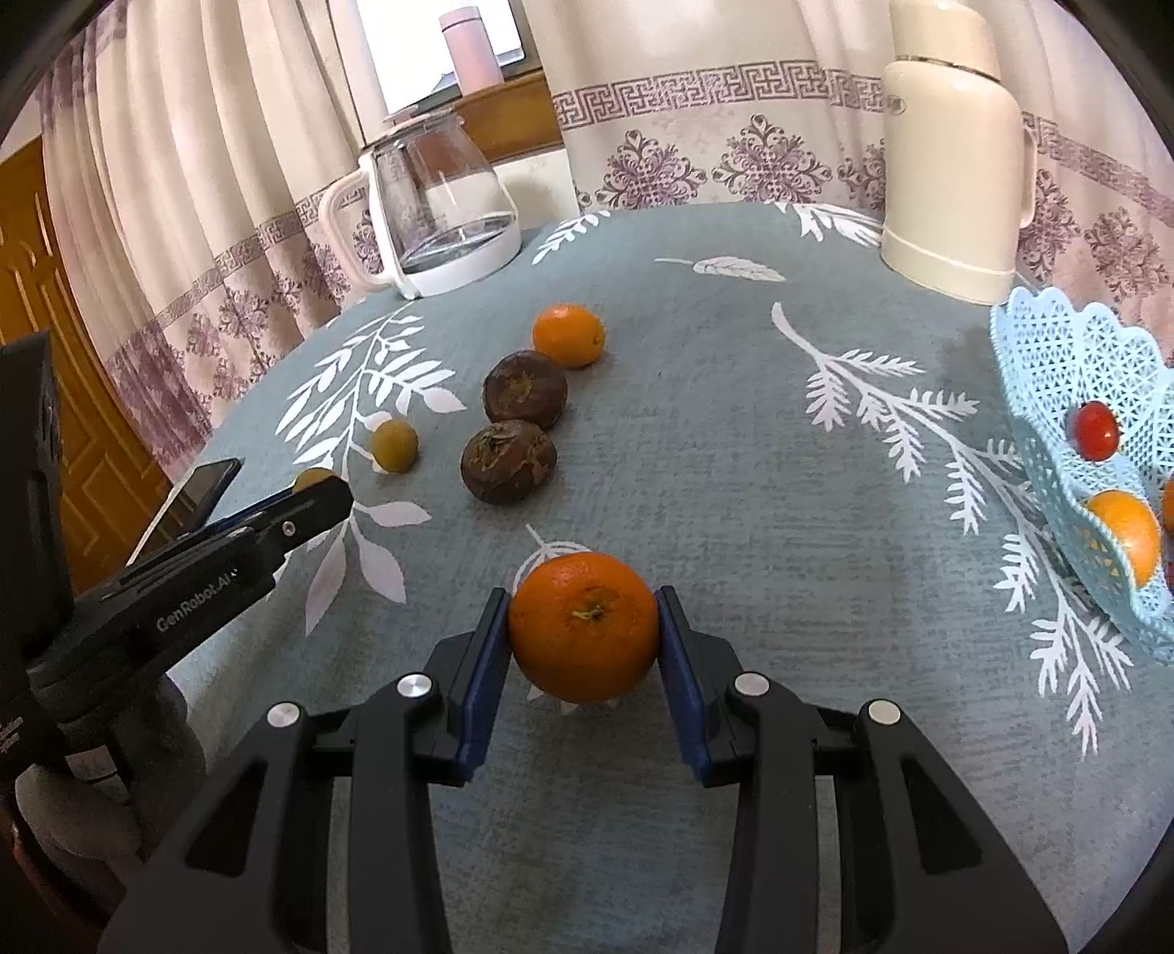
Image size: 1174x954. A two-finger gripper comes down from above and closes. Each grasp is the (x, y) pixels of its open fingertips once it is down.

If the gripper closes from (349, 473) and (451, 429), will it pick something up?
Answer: Yes

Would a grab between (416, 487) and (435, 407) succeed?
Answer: No

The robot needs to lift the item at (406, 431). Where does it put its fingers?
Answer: [[362, 478], [434, 426]]

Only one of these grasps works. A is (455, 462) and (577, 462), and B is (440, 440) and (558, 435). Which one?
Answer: A

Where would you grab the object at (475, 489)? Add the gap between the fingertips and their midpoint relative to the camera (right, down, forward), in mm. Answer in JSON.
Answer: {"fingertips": [[445, 500], [577, 435]], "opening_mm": 63, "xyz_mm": [-30, -7, 190]}

